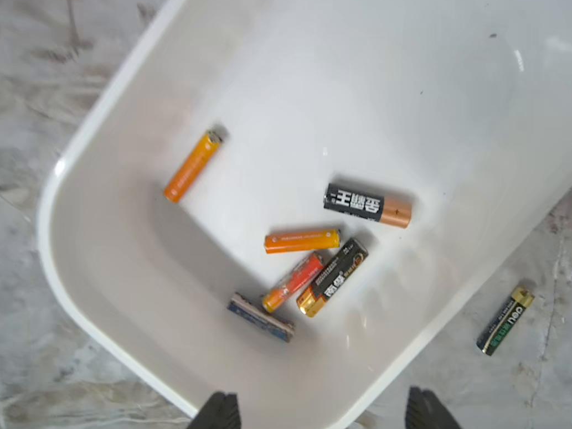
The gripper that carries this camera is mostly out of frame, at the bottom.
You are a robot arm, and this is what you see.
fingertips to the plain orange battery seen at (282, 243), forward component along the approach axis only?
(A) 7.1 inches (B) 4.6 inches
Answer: (B)
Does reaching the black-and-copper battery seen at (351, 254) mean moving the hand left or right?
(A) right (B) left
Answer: (A)
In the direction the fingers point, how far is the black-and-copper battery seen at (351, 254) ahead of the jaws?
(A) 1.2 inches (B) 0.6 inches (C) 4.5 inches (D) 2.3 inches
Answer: (C)
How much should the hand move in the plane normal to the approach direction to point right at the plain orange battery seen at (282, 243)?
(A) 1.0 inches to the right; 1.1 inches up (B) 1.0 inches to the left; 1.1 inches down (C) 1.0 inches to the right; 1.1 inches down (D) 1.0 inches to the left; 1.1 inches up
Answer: (B)
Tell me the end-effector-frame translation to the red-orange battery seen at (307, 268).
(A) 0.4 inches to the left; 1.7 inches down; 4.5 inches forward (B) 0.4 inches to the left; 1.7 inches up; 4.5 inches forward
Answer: (A)
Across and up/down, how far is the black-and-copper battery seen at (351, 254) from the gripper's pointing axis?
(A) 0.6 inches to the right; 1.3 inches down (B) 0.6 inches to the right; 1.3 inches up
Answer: (A)
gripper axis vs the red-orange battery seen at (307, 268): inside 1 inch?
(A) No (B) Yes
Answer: (A)
